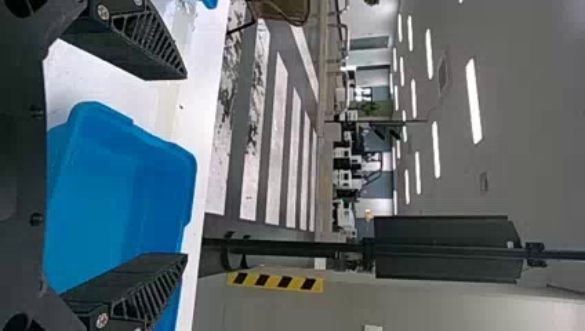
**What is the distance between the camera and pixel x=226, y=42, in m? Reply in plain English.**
I'd estimate 2.54 m.

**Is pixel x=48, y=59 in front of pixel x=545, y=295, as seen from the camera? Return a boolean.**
True

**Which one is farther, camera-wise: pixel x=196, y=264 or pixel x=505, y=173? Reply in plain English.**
Probably pixel x=505, y=173.

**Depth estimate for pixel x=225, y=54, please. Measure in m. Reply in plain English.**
Looks like 2.51 m.

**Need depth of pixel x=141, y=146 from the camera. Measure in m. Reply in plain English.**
Around 0.44 m.

